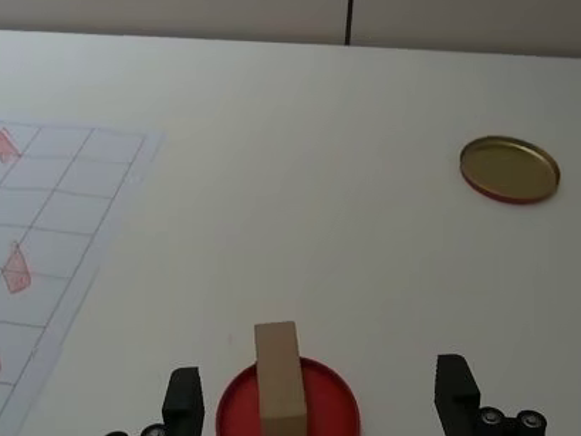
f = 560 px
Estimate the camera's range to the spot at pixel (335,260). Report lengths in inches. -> approximately 12.6 inches
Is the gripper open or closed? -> Open
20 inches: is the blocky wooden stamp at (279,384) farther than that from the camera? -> no
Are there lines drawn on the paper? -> Yes, the paper has a grid of lines on it.
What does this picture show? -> A gripper's two black fingers are at the bottom edge of a white surface that holds a tan block on a round red object, a gold-coloured lid and a sheet of paper with a drawn grid.
